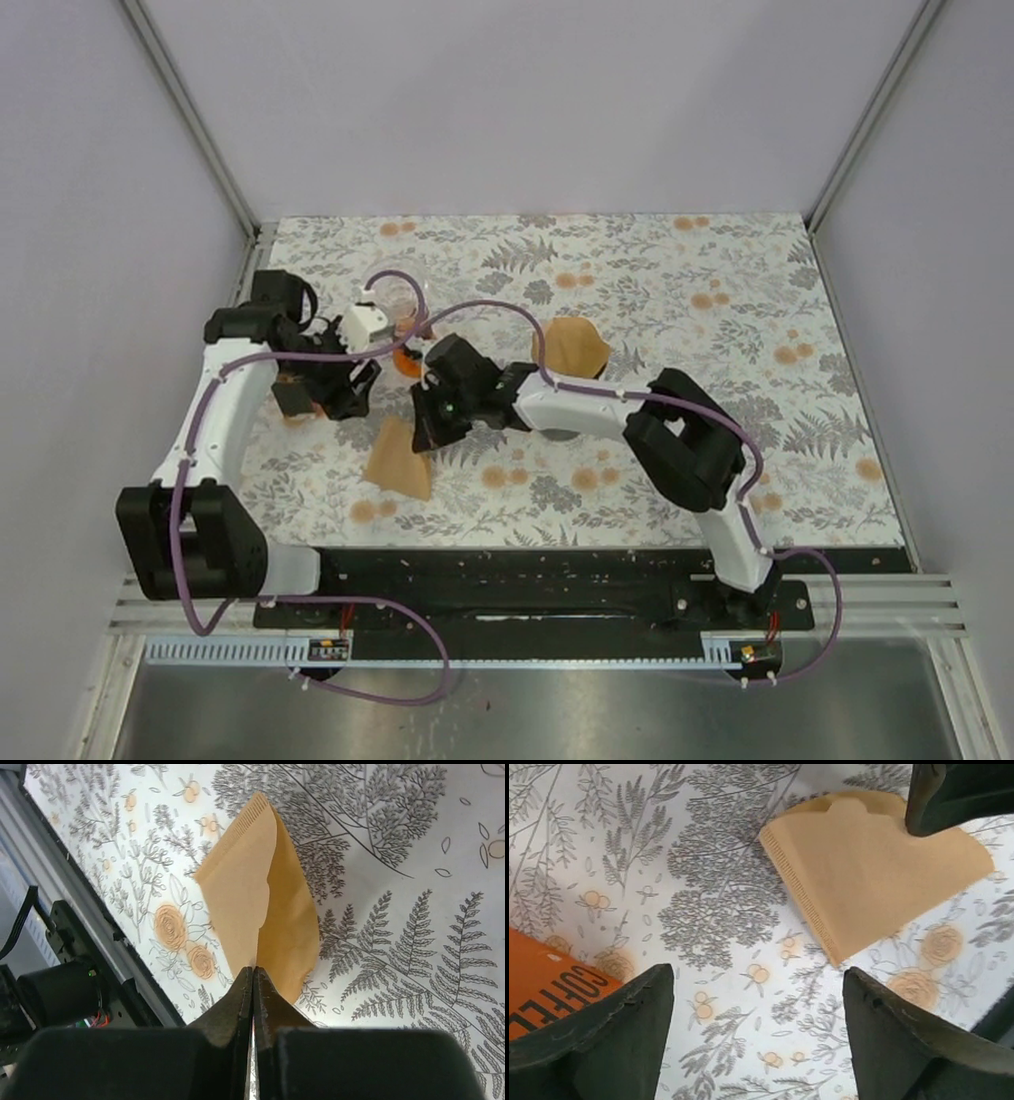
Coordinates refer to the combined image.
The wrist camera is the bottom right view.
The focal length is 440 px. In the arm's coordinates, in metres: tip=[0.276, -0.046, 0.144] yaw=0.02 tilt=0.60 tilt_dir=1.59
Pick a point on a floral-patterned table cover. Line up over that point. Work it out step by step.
Floral-patterned table cover: at (717, 850)
Where the gripper would land: (759, 895)
Gap right in the picture ≈ -0.025 m
Gap up in the picture ≈ 0.029 m
Picture right, in the arm's axes = (cos(yaw), sin(yaw)) = (cos(0.02), sin(0.02)) = (1.000, 0.020)
Picture up, in the arm's axes = (-sin(yaw), cos(yaw)) = (-0.020, 1.000)
Move = gap right × picture right + gap up × picture up = -0.025 × (1.000, 0.020) + 0.029 × (-0.020, 1.000) = (-0.026, 0.029) m
New position = tip + move = (0.276, -0.046) + (-0.026, 0.029) = (0.250, -0.017) m
Distance to move = √((-0.026)² + 0.029²) = 0.039 m
Lined up before moving (within 0.02 m)? 0.039 ≥ 0.02, so no
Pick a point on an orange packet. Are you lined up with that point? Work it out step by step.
Orange packet: at (509, 967)
Where the gripper would land: (759, 895)
Gap right in the picture ≈ -0.129 m
Gap up in the picture ≈ -0.025 m
Picture right, in the arm's axes = (cos(yaw), sin(yaw)) = (cos(0.02), sin(0.02)) = (1.000, 0.020)
Picture up, in the arm's axes = (-sin(yaw), cos(yaw)) = (-0.020, 1.000)
Move = gap right × picture right + gap up × picture up = -0.129 × (1.000, 0.020) + (-0.025) × (-0.020, 1.000) = (-0.129, -0.028) m
New position = tip + move = (0.276, -0.046) + (-0.129, -0.028) = (0.147, -0.074) m
Distance to move = √((-0.129)² + (-0.028)²) = 0.132 m
Lined up (within 0.02 m)? 0.132 ≥ 0.02, so no
